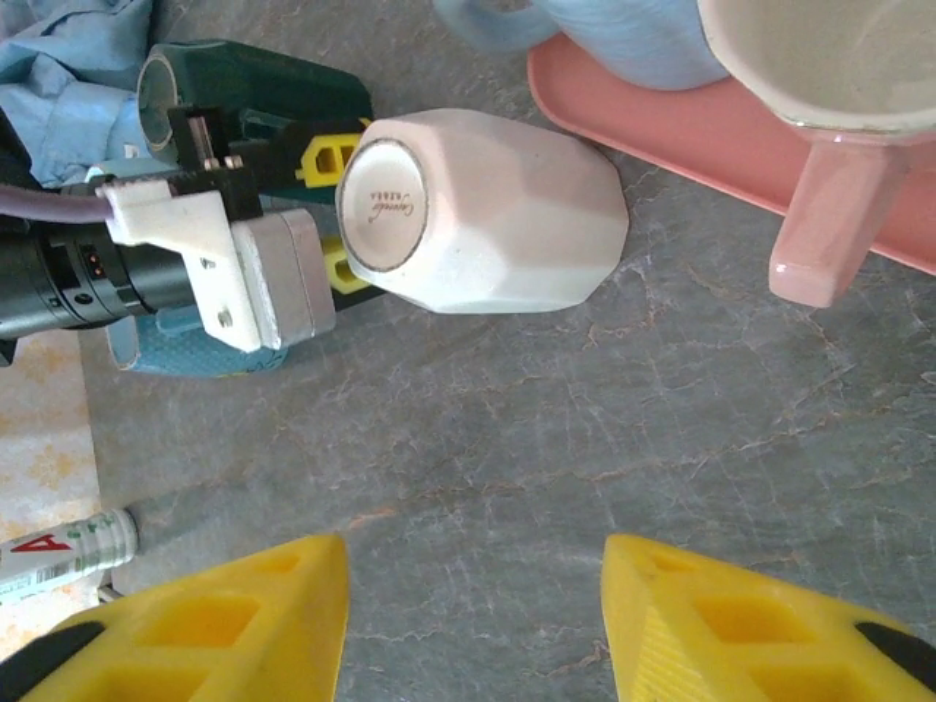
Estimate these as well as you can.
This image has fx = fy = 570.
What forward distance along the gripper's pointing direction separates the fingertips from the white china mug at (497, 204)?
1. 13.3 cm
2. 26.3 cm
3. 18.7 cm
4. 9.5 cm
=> 1
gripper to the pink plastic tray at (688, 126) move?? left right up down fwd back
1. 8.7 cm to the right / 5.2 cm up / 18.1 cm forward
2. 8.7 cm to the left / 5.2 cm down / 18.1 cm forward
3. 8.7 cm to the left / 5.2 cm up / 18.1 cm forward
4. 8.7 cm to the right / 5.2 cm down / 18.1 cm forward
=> 1
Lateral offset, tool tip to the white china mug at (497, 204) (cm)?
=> 0.8 cm to the right.
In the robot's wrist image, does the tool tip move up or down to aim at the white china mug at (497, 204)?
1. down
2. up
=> 2
